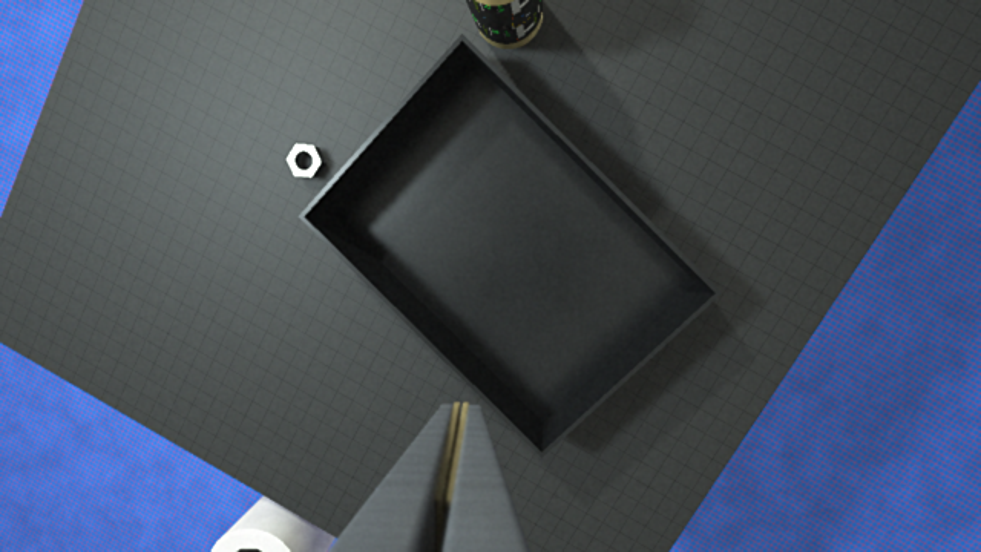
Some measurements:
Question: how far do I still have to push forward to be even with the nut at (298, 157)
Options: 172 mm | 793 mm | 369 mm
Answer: 369 mm

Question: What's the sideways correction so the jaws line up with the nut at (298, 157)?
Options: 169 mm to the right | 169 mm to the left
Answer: 169 mm to the left

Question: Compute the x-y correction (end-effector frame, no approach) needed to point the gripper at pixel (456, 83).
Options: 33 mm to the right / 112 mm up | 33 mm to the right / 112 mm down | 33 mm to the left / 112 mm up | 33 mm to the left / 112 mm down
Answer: 33 mm to the left / 112 mm up

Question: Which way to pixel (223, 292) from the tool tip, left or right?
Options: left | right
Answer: left

